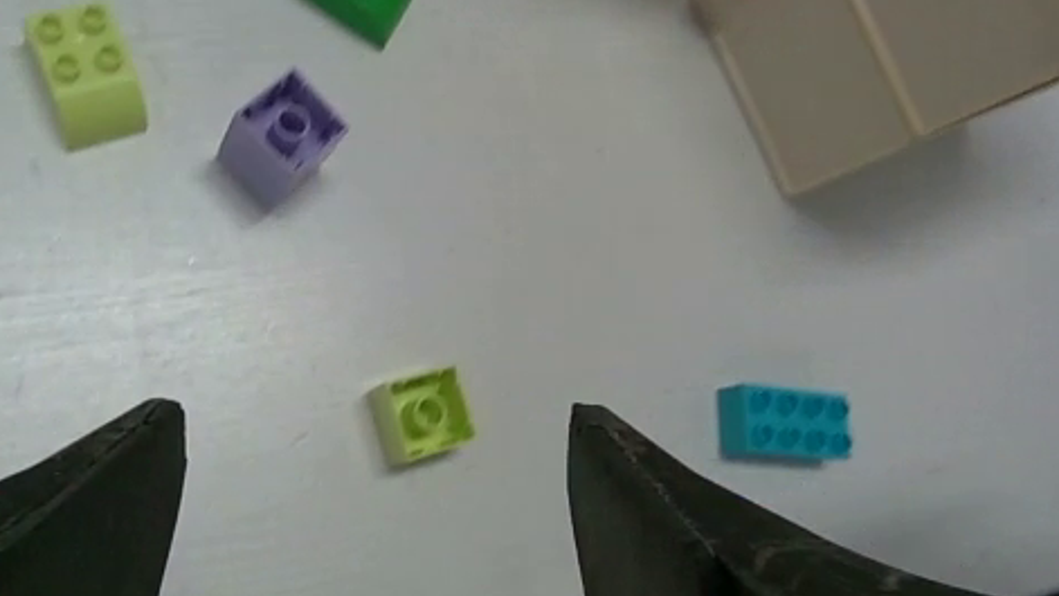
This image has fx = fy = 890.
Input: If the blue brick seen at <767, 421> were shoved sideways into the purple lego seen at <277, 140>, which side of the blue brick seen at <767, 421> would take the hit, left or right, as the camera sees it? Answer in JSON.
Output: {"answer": "left"}
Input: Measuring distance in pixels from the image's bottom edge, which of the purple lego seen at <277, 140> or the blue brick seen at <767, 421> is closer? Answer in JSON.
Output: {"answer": "the blue brick"}
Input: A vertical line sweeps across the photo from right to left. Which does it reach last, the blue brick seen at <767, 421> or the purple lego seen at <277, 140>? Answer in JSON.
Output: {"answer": "the purple lego"}
